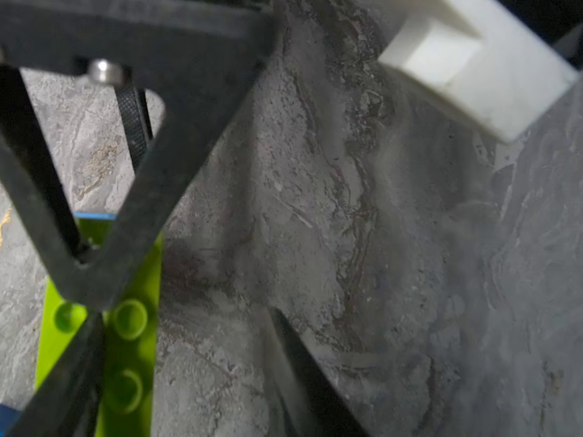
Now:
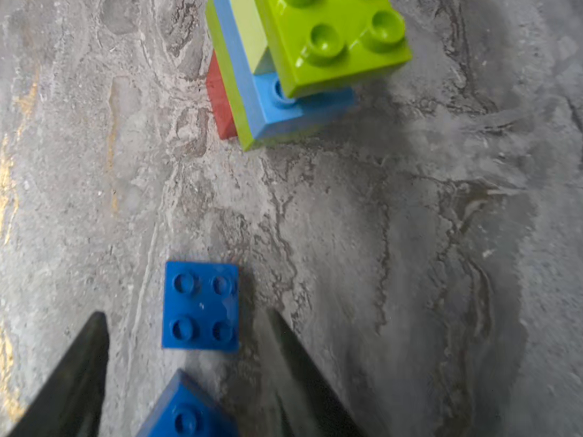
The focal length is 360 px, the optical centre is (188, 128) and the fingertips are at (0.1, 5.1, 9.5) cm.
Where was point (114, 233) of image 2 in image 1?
out of view
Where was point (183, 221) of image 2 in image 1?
[27, 370]
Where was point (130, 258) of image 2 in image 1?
out of view
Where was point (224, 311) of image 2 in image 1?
out of view
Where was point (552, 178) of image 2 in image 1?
[384, 434]
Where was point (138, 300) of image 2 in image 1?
out of view
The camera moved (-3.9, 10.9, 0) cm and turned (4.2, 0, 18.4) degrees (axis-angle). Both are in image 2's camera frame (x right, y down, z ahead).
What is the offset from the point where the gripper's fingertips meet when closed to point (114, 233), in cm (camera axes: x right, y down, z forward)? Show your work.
In image 1: out of view, so can't triangulate
Depth by eye ≈ 17.6 cm
Right of the camera ≈ -3.6 cm
Down from the camera ≈ 4.8 cm
From the fingertips = (right, down, depth) - fingertips = (-3.6, 4.8, 17.6) - (0.1, 5.1, 9.5) = (-3.7, -0.3, 8.1) cm
If I closed now, would that point be between the fingertips? no
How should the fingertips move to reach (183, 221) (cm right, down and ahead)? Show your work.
In image 1: (27, 370)
Lens distortion: small
With the camera's turn undone = (27, 370) rotated by (-4.2, 0, -18.4) degrees = (111, 452)
Disparity in y = 452 - 221 = 231 px
Pixels from centre = 452 - 128 = 324 px
Depth = (focal length × move down - pixels from centre × move ahead) / disparity = (360 × 10.9 - 324 × 0) / 231 = (3924 - 0) / 231 = 3924 / 231 = 17.0 cm
Right of the camera ≈ -0.2 cm
Down from the camera ≈ 4.1 cm
From the fingertips = (right, down, depth) - fingertips = (-0.2, 4.1, 17.0) - (0.1, 5.1, 9.5) = (-0.3, -1.0, 7.5) cm
If I closed now, would that point be between the fingertips? no
